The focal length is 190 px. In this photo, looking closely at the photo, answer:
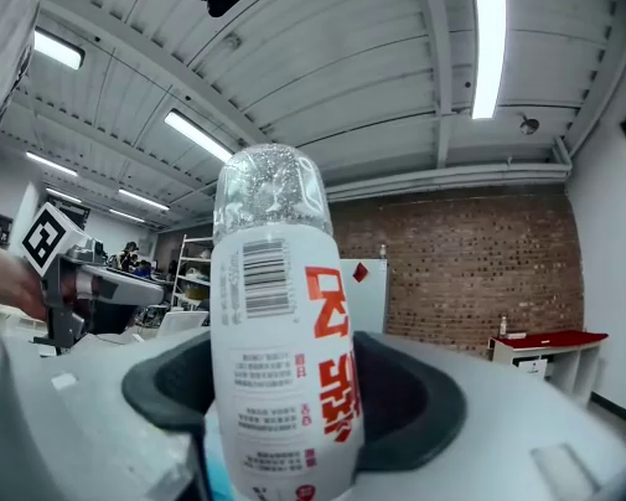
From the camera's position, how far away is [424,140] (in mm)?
1884

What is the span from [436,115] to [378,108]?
0.584 meters

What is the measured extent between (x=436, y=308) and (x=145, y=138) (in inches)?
178.42

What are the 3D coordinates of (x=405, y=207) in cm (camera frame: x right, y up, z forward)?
(128.3, 57.0, 242.4)

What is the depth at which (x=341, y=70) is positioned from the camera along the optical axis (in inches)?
46.69

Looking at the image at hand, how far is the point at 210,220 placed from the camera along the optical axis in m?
4.468

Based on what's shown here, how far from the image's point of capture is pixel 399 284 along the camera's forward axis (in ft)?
7.496

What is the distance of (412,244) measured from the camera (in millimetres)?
2307

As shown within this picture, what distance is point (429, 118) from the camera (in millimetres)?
1545

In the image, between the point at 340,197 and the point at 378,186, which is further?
the point at 340,197

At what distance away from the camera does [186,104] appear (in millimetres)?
1433

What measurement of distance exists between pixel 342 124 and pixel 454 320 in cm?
256.8

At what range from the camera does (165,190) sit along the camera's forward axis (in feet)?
11.360

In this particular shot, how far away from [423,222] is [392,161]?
3.035 feet

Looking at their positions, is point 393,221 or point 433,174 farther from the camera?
point 393,221

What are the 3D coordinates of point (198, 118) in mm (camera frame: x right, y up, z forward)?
(-1320, 1563, 1658)

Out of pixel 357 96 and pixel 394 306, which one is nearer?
pixel 357 96

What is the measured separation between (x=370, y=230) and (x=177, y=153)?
3.166 metres

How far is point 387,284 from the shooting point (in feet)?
6.306

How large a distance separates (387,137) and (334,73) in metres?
1.002

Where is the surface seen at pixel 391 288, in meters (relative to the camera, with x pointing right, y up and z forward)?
(0.998, -0.485, 2.321)
